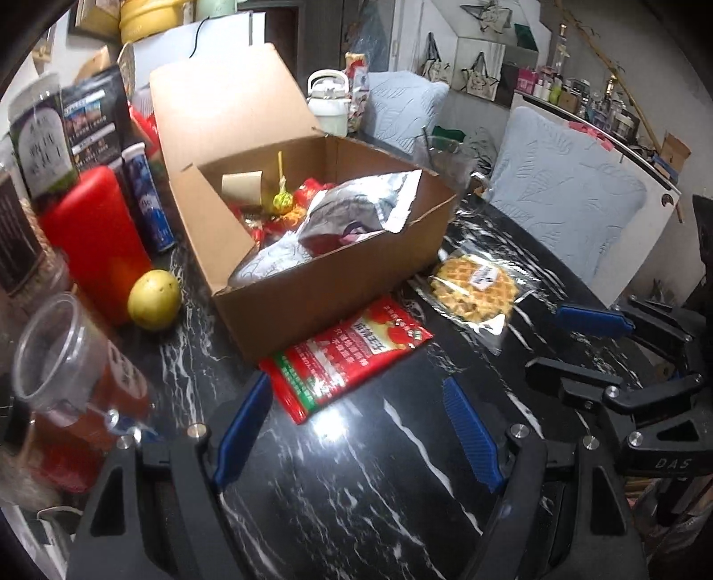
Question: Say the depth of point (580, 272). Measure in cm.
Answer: Somewhere near 52.2 centimetres.

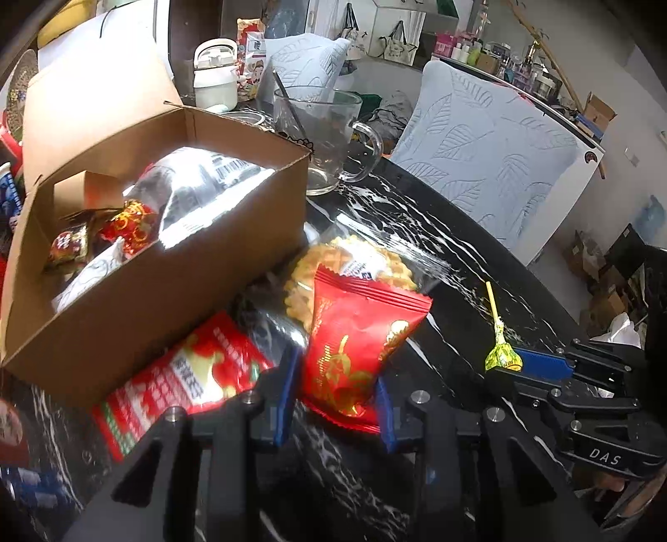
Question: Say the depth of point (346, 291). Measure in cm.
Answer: Somewhere near 10.8 centimetres.

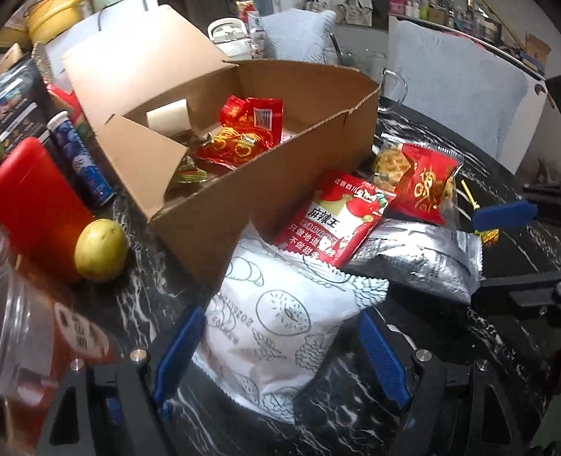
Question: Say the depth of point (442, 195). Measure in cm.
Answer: Somewhere near 15.4 centimetres.

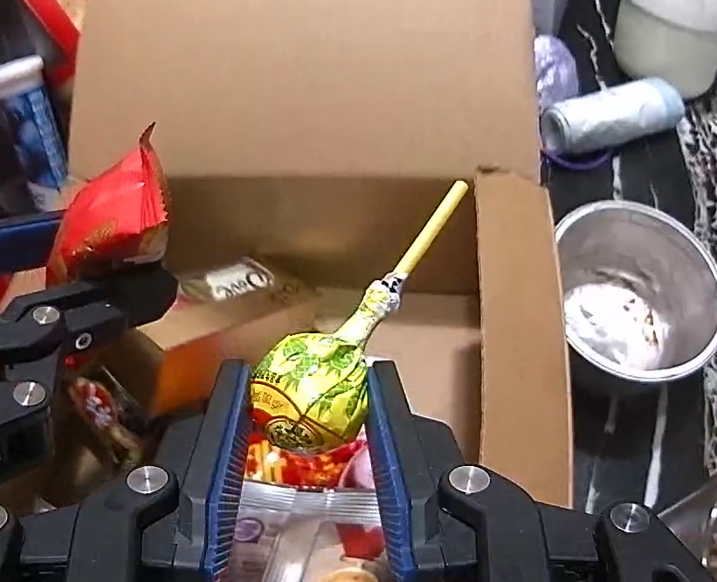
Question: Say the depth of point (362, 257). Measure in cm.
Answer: Somewhere near 27.2 centimetres.

